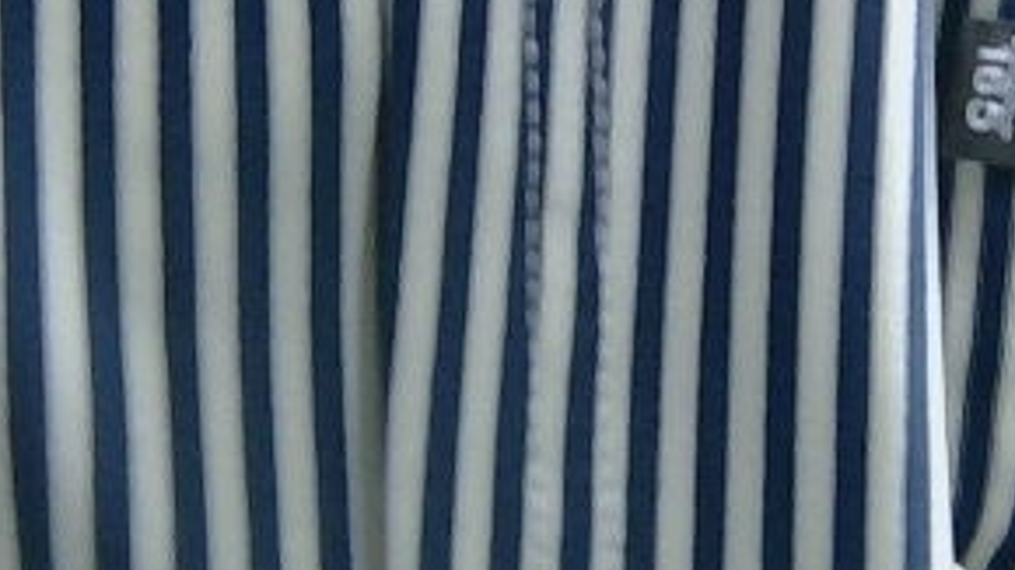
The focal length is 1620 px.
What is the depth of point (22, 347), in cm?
13.9
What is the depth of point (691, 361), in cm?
14.8
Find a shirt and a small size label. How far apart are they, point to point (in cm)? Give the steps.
Shirt: pixel (295, 361), depth ≈ 14.7 cm
Small size label: pixel (1002, 71), depth ≈ 16.0 cm
Gap in the image plane ≈ 7.2 cm
Depth gap = 16.0 - 14.7 = 1.3 cm
Total distance = √(gap in the image plane² + depth gap²) = √(7.2² + 1.3²) = 7.3 cm
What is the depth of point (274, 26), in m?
0.146
